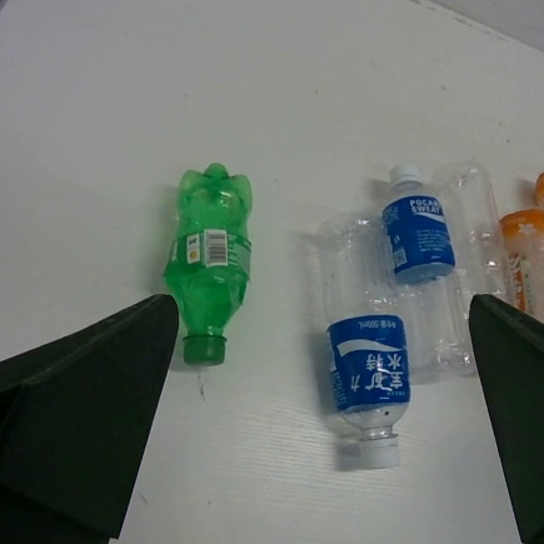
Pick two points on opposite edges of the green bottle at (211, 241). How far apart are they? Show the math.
Actual span ≈ 15.9 cm
Edges: (191, 363), (224, 166)
Apparent span = sqrt((224 - 191)^2 + (363 - 166)^2) = 200 px
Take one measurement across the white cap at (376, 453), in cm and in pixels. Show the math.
Actual span ≈ 2.9 cm
Edges: (360, 456), (398, 450)
Apparent span = sqrt((398 - 360)^2 + (456 - 450)^2) = 38 px
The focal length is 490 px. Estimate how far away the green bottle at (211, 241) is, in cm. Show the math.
Depth = focal length * actual span / apparent span = 490 * 15.9 / 200 = 39.0 cm
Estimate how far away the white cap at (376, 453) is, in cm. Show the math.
Depth = focal length * actual span / apparent span = 490 * 2.9 / 38 = 37.4 cm
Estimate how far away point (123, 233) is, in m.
0.402
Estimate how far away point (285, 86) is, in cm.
52.4
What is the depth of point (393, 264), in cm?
44.4
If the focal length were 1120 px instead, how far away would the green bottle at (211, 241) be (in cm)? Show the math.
Depth = focal length * actual span / apparent span = 1120 * 15.9 / 200 = 89.0 cm
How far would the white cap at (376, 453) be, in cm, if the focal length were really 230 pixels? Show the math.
Depth = focal length * actual span / apparent span = 230 * 2.9 / 38 = 17.6 cm
